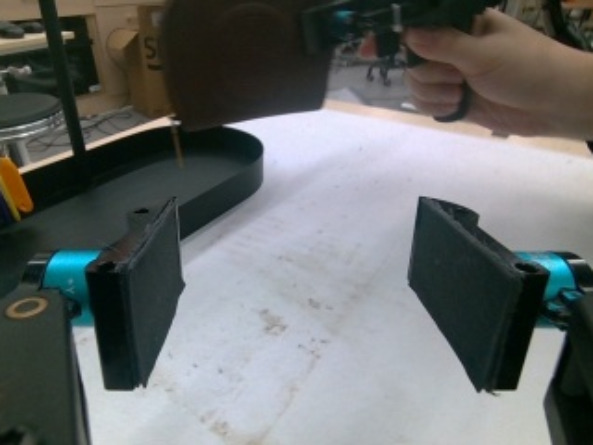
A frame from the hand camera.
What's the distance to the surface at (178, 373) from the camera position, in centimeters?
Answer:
around 20.5 cm
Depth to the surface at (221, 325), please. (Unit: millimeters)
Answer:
around 236 mm
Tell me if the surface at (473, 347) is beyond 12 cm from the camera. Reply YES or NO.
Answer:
NO
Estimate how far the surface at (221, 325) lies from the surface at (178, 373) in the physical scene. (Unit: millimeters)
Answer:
around 39 mm
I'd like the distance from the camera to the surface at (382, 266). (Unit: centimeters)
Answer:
around 29.2 cm
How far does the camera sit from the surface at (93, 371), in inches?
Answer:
around 8.0 in
